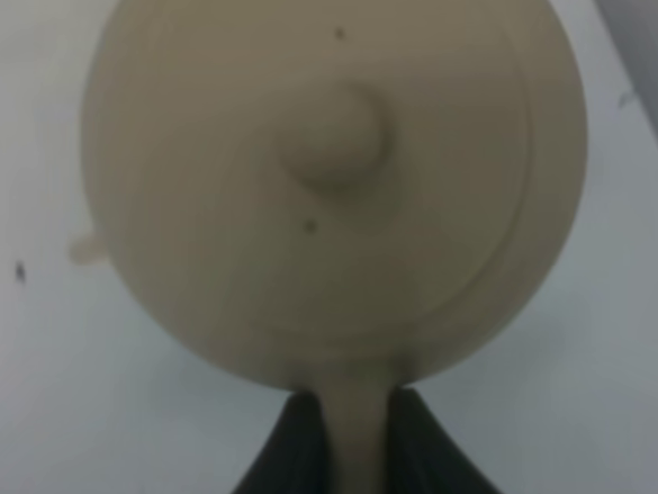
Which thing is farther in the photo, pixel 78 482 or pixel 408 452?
pixel 78 482

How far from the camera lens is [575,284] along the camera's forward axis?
30.7cm

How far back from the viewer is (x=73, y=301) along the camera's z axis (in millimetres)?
241

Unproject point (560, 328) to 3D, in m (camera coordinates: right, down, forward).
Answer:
(0.103, 0.036, 0.305)

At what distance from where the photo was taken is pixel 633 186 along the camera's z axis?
316 millimetres

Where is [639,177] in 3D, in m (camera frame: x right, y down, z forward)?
(0.143, -0.032, 0.317)

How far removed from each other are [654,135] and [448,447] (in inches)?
10.79

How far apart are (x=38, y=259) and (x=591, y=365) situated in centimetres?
23.7

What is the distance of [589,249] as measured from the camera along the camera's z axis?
1.014 ft

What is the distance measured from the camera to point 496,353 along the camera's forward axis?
0.961 ft

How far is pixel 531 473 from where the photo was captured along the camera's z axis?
0.299 m

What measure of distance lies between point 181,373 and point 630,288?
0.207m

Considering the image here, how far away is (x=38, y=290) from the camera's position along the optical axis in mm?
238

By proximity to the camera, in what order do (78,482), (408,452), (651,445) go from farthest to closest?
(651,445)
(78,482)
(408,452)

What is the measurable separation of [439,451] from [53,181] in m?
0.194

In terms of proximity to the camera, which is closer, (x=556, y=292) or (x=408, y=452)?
(x=408, y=452)

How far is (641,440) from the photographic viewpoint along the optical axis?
1.043 ft

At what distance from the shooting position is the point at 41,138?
24.2 cm

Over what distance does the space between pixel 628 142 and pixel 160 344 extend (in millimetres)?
226

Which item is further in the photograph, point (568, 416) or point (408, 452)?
point (568, 416)

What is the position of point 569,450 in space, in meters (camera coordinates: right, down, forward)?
(0.107, 0.091, 0.305)

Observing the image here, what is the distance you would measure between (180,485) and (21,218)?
111 millimetres

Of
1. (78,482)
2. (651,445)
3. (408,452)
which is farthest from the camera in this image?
(651,445)
